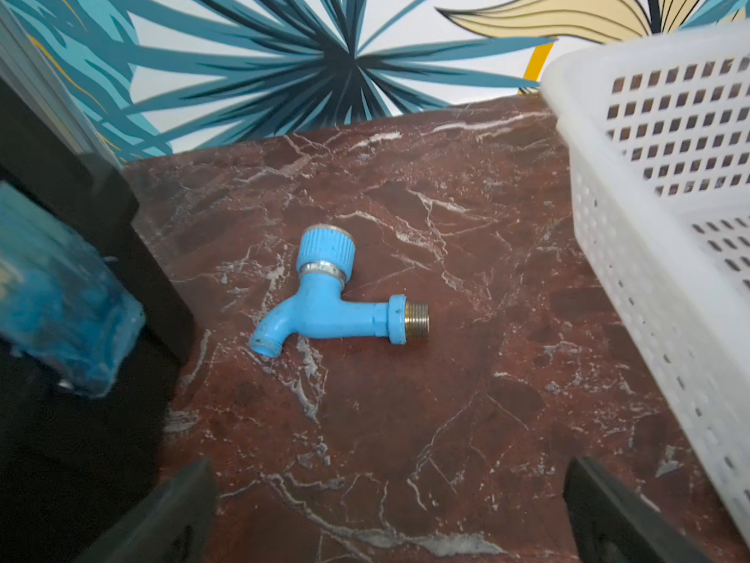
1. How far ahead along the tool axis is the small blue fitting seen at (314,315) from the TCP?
12.2 cm.
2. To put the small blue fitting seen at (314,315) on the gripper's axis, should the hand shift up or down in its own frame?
Down.
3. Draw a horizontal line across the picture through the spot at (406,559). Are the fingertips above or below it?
Above.
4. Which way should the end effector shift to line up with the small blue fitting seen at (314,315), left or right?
Left.
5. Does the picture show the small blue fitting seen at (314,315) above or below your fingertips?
Above.
